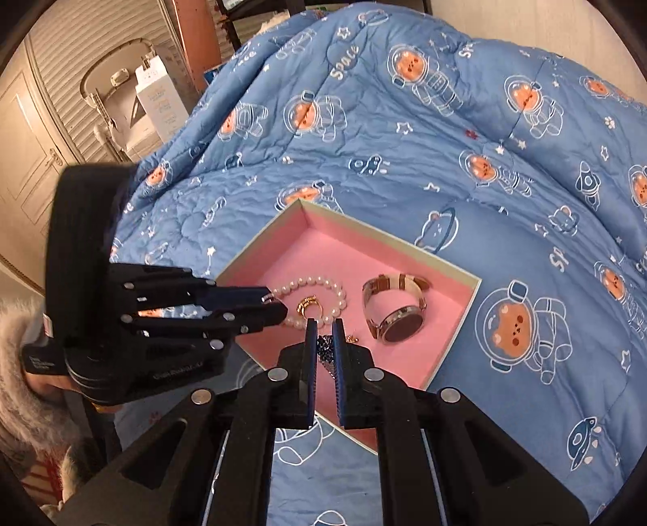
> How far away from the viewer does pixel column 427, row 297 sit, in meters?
0.215 m
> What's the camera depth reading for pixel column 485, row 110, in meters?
0.256 m
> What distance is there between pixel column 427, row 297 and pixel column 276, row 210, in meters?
0.218 m
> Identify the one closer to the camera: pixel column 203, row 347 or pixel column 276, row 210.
pixel column 203, row 347
